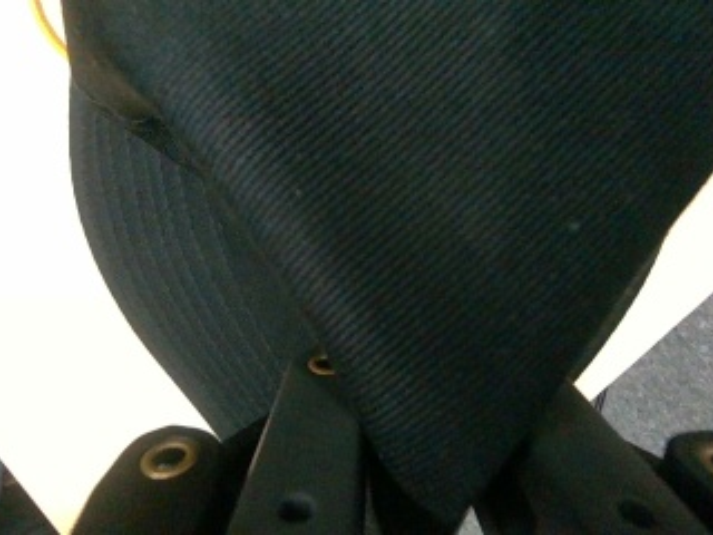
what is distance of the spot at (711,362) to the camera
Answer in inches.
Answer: It's roughly 36.8 in from the lens.
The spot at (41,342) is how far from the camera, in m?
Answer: Roughly 0.285 m.
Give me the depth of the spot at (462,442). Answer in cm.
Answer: It's about 6.5 cm away.
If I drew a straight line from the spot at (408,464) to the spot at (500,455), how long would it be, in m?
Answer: About 0.012 m, straight-line.
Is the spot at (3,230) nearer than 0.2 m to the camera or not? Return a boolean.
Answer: false
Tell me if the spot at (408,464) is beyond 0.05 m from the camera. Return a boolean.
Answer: true
